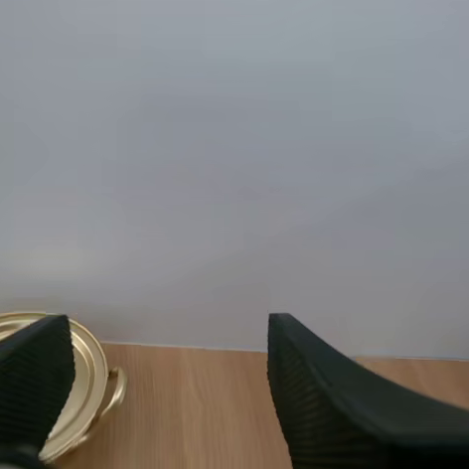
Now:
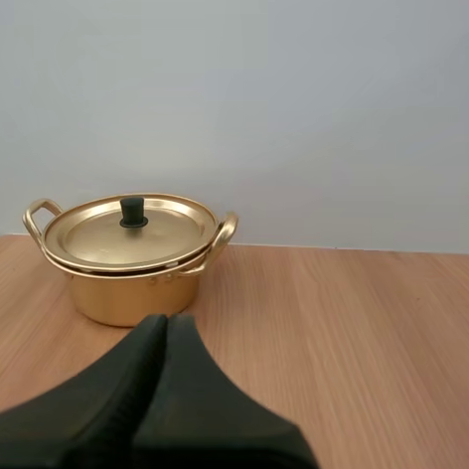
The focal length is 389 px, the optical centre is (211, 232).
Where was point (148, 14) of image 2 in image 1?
[38, 143]
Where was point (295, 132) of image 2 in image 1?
[194, 260]
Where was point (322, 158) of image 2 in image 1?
[218, 282]
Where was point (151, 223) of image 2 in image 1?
hidden
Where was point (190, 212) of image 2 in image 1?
[79, 350]
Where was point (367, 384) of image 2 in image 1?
out of view
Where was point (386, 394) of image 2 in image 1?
out of view
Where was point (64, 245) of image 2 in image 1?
out of view
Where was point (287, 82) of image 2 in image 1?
[189, 220]
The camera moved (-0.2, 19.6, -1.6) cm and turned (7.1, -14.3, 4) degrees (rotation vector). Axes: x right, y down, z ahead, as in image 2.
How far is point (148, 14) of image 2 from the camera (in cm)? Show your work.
In image 1: (38, 143)
Lens distortion: small
With the camera's turn undone = (38, 143) rotated by (-7.1, 14.3, -4) degrees = (143, 205)
Parallax in y = 205 - 14 = 191 px
Pixels from centre = 205 - 232 = -27 px
Depth = (focal length · move down - pixels from centre · move ahead) / parallax = (389 · 19.6 - (-27) · (-1.6)) / 191 = (7624.4 - 43.2) / 191 = 7581.2 / 191 = 39.7 cm
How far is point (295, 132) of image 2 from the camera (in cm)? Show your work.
In image 1: (194, 260)
Lens distortion: small
With the camera's turn undone = (194, 260) rotated by (-7.1, 14.3, -4) degrees = (297, 308)
Parallax in y = 308 - 132 = 176 px
Pixels from centre = 308 - 232 = 76 px
Depth = (focal length · move down - pixels from centre · move ahead) / parallax = (389 · 19.6 - 76 · (-1.6)) / 176 = (7624.4 - (-121.6)) / 176 = 7746 / 176 = 44.0 cm
